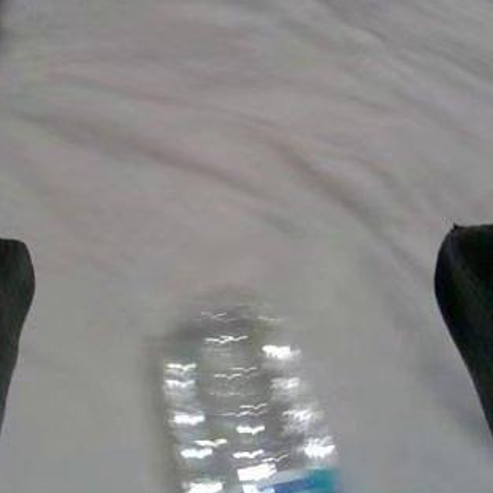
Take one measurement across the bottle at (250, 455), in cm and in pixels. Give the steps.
Real size ≈ 6.2 cm
Endpoints: (176, 477), (327, 433)
Size in pixels = sqrt((327 - 176)^2 + (477 - 433)^2) = 157 px
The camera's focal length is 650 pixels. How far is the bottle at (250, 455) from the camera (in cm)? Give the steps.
Distance = focal length * real size / size in pixels = 650 * 6.2 / 157 = 25.7 cm
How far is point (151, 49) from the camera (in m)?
0.408
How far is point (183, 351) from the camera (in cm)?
28.5
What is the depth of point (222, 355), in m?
0.281
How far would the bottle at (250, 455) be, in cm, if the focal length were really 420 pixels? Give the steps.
Distance = focal length * real size / size in pixels = 420 * 6.2 / 157 = 16.6 cm
